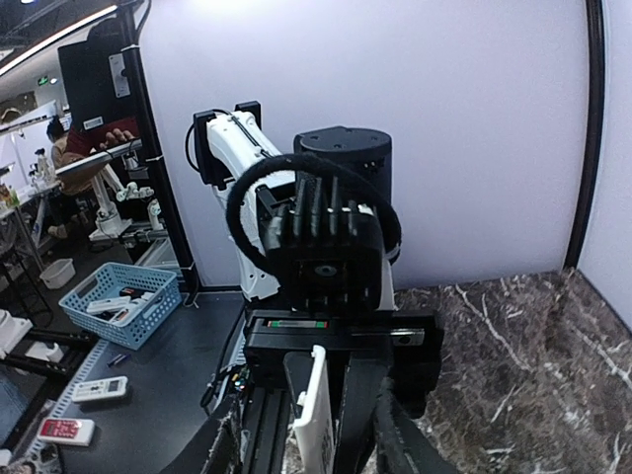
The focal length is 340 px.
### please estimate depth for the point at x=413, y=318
158 mm or so.

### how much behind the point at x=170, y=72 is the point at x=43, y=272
Close to 1900 mm.

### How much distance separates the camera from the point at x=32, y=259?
Maybe 2561 mm.

